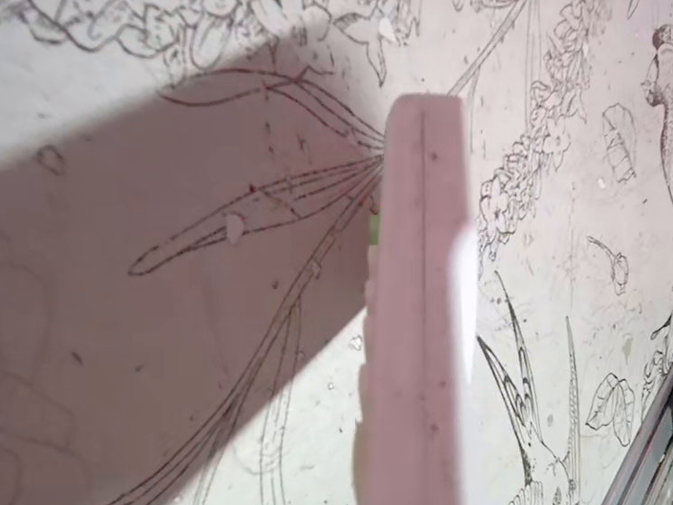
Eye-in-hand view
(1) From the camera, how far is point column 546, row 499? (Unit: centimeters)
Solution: ~25 cm
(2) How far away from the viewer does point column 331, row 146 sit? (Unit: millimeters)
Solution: ~158 mm
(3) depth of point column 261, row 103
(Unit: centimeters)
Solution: ~14 cm
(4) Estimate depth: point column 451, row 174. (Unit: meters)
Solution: ~0.11 m
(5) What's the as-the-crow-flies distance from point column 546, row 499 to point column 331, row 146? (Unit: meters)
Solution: ~0.18 m
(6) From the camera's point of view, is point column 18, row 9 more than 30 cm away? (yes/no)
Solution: No
